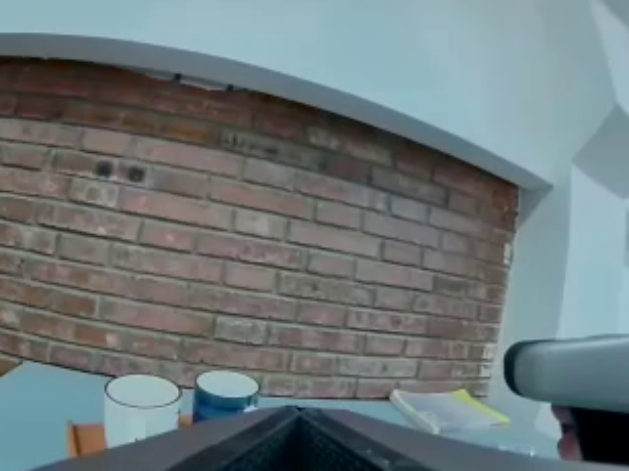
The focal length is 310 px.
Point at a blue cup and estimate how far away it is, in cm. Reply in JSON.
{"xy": [224, 394], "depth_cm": 31.5}
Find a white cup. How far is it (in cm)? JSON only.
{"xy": [132, 414], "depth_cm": 25.1}
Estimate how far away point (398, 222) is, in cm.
74.3
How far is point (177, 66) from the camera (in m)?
0.541
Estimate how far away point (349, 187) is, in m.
0.710
